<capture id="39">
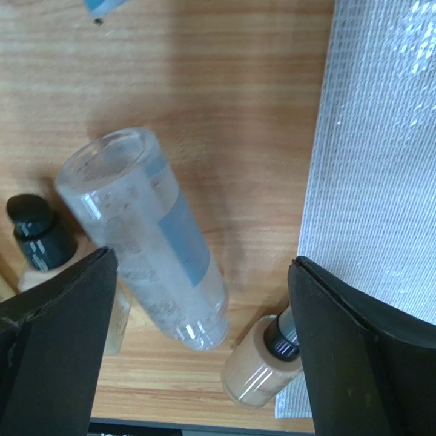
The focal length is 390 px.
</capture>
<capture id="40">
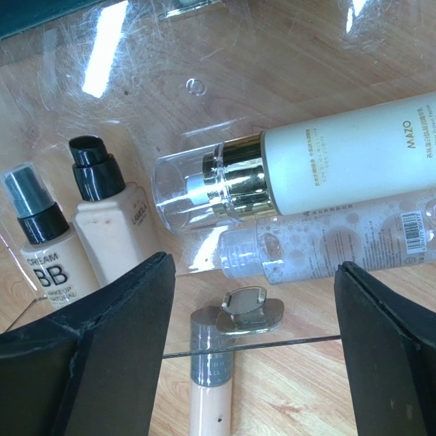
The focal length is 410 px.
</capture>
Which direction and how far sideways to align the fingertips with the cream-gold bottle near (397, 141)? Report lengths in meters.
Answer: right by 0.060 m
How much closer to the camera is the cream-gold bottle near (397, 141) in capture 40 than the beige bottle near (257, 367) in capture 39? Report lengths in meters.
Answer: 0.045 m
